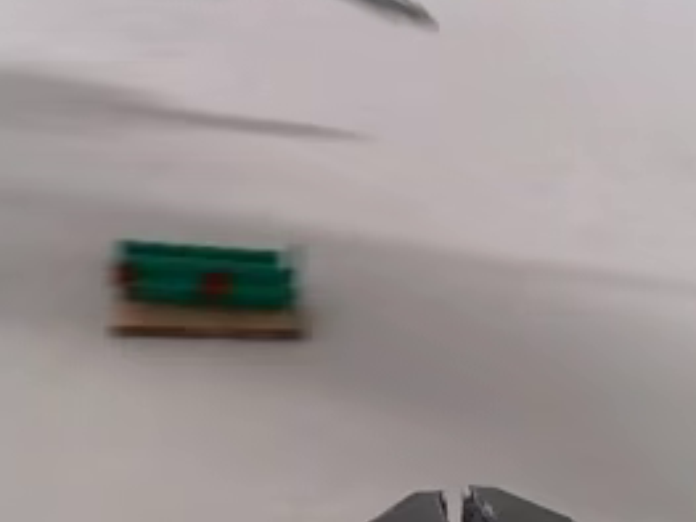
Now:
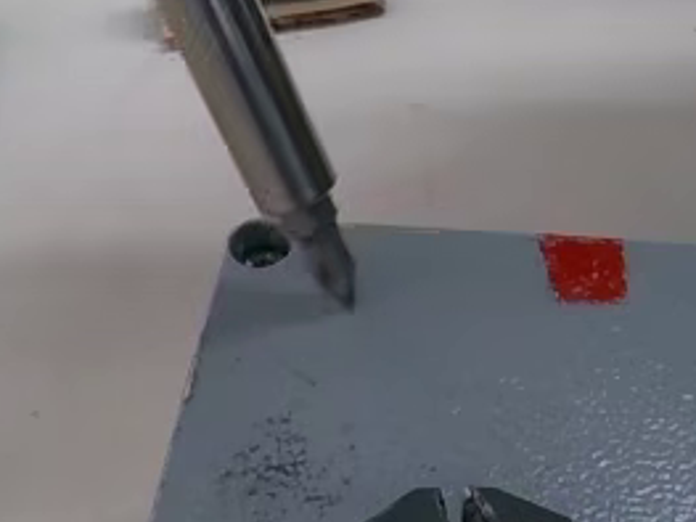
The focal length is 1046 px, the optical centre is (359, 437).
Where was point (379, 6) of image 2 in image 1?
[301, 333]
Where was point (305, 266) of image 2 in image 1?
out of view
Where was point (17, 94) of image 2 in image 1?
out of view
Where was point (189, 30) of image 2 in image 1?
moved
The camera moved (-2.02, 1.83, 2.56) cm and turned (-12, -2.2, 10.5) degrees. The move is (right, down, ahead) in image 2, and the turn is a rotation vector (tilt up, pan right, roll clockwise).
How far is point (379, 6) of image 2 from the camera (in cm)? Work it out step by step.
In image 1: (301, 333)
Lens distortion: small
With the camera's turn undone = (301, 333) rotated by (12, 2.2, -10.5) degrees = (300, 115)
Parallax in y = 115 - 6 = 109 px
Pixels from centre = 115 - 437 = -322 px
Depth = (focal length · move down - pixels from centre · move ahead) / parallax = (1046 · 1.83 - (-322) · 2.56) / 109 = (1914.18 - (-824.32)) / 109 = 2738.5 / 109 = 25.1 cm
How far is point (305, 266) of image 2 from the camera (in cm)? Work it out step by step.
In image 1: out of view, so can't triangulate
Depth ≈ 12.3 cm
